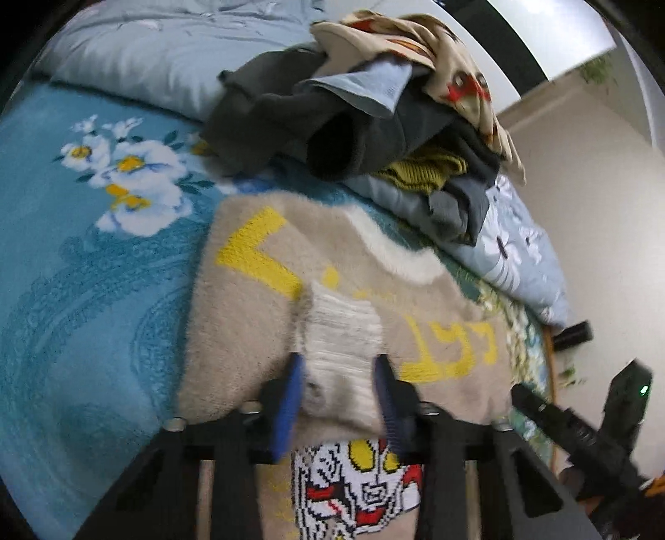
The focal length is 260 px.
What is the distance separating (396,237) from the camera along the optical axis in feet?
0.967

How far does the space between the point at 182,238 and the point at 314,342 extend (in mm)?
116

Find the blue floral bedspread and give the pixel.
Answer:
[83,270]

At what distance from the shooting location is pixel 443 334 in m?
0.212

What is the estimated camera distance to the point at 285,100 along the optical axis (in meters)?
0.142

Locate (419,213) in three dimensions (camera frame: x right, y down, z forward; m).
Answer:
(0.102, -0.096, 0.293)

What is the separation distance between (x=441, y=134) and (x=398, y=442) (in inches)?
11.45

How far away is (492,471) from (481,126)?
318 mm

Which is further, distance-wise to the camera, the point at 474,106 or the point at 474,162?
the point at 474,162

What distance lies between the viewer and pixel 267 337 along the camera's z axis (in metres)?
0.119

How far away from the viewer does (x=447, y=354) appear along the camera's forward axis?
0.202 metres

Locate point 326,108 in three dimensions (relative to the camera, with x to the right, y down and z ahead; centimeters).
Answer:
(-0.7, -13.1, 14.9)

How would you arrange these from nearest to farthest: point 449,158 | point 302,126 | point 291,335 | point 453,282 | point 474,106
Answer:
point 291,335 < point 302,126 < point 474,106 < point 449,158 < point 453,282

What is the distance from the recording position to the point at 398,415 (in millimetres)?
77

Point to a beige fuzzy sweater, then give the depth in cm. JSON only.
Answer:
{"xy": [249, 316], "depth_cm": 11.8}

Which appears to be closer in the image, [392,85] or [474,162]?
[392,85]

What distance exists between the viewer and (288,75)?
15.5 centimetres

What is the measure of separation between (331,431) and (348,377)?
0.035m

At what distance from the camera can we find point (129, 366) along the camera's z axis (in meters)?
0.105
